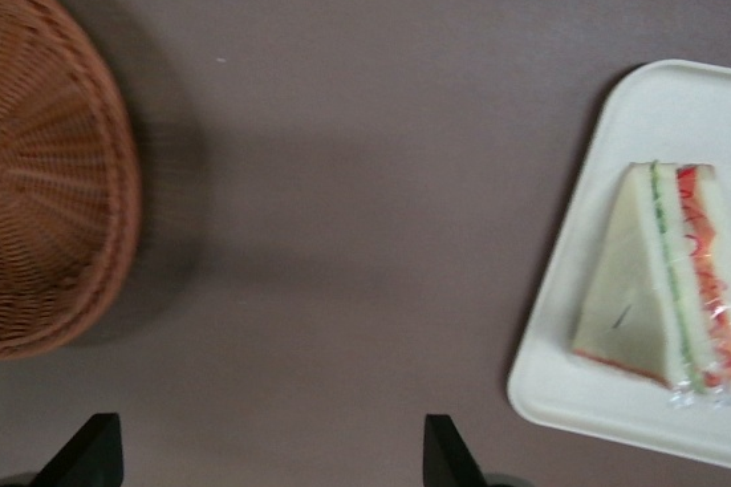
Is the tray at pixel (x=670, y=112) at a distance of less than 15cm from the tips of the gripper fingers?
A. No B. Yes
A
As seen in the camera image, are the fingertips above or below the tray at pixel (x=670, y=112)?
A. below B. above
A
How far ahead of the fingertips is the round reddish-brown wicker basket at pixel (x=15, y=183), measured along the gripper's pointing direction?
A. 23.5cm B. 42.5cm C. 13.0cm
A
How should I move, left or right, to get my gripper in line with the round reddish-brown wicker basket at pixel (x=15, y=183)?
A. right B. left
B
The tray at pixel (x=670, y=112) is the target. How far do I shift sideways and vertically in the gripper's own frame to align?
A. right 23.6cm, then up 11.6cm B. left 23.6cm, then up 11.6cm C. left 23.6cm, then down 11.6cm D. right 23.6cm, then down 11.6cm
A
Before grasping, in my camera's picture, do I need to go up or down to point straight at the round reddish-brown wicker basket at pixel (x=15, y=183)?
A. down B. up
B
